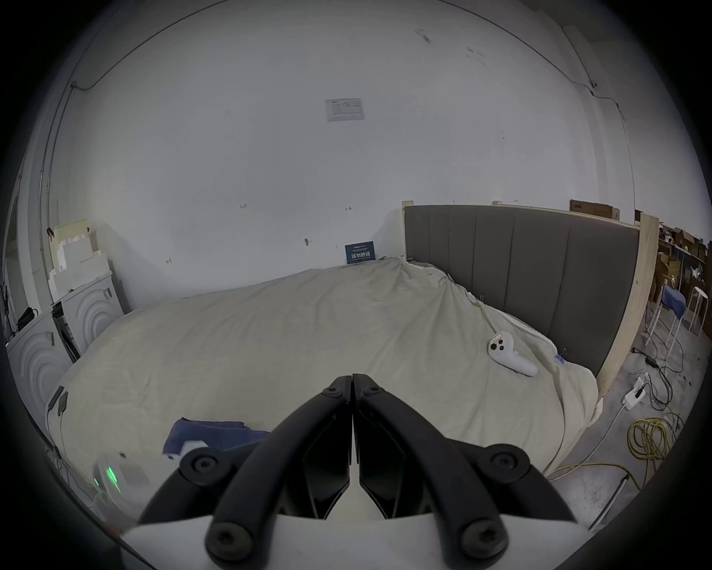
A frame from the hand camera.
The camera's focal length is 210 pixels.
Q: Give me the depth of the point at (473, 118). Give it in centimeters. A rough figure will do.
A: Around 109 centimeters.
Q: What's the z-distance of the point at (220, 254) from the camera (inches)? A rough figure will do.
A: Around 44 inches.
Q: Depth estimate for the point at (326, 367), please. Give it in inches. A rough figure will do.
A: Around 18 inches.
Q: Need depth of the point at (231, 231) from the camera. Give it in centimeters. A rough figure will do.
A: Around 108 centimeters.
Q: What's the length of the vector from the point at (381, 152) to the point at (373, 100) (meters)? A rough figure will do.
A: Around 0.37 meters.
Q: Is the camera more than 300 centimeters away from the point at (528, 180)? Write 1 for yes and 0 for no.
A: 0
